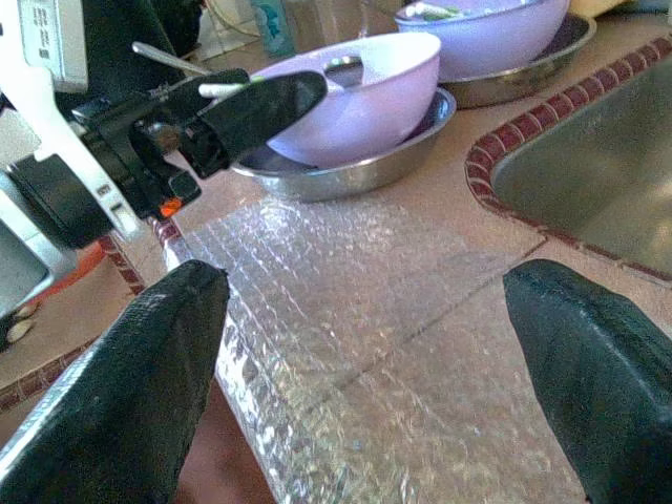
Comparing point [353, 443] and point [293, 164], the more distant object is point [293, 164].
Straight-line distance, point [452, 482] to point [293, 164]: 23.0 cm.
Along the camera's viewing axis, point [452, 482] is 12.3 cm out.
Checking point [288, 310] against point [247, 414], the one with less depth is point [247, 414].
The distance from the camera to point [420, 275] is 20.0 cm.
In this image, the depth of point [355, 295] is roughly 20.0 cm.
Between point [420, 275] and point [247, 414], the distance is 9.8 cm.
